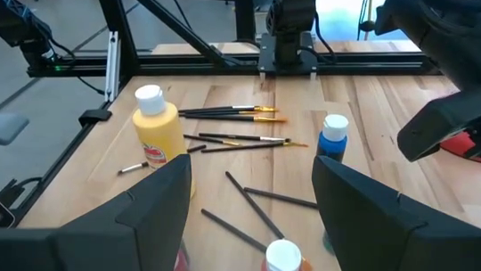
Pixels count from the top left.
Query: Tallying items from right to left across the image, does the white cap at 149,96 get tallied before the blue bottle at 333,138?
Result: no
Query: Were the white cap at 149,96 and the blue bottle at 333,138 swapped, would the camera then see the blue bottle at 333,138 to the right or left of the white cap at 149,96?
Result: left
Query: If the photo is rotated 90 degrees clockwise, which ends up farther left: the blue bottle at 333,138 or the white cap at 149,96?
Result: the blue bottle
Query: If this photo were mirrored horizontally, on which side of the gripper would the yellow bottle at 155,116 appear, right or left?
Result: right
